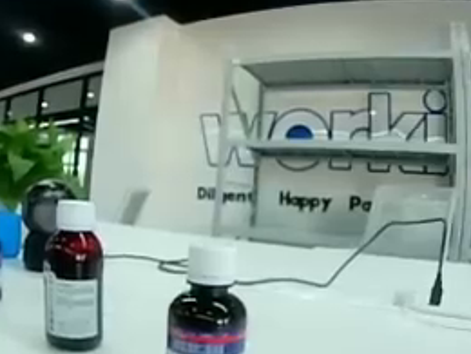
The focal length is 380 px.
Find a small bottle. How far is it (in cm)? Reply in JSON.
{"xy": [205, 314], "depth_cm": 20.3}
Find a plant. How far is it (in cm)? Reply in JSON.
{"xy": [17, 155], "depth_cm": 83.7}
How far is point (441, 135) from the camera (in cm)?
233.0
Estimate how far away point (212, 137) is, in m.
3.137
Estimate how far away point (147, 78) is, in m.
3.232
